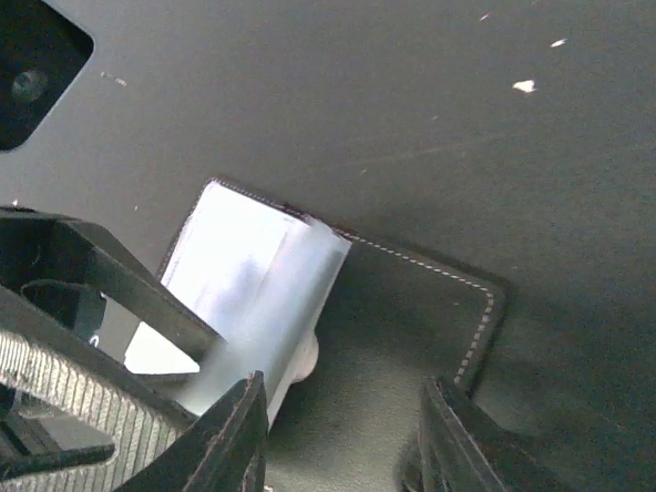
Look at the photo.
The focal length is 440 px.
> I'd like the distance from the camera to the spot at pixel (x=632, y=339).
Its depth is about 11.9 cm.
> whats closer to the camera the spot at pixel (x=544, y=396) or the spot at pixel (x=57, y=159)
The spot at pixel (x=544, y=396) is closer.
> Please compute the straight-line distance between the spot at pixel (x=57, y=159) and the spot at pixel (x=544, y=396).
About 34.8 cm apart.
